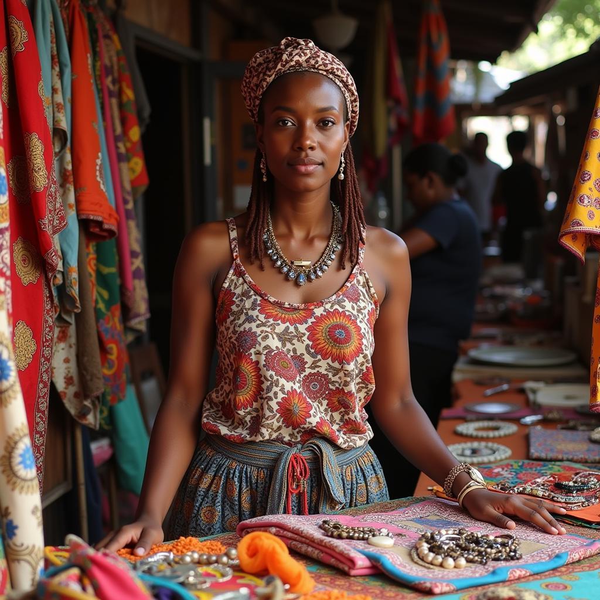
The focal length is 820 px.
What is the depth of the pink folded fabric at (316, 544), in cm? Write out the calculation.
Endpoints: (241, 522), (378, 571)
Physical size ~ 26.2 cm
Size in pixels = sqrt((378 - 241)**2 + (571 - 522)**2) = 145 px
Depth = focal length * physical size / size in pixels = 820 * 26.2 / 145 = 148.2 cm
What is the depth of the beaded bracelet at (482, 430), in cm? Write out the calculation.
Endpoints: (454, 429), (518, 429)
Physical size ~ 20.9 cm
Size in pixels = 518 - 454 = 64 px
Depth = focal length * physical size / size in pixels = 820 * 20.9 / 64 = 267.8 cm
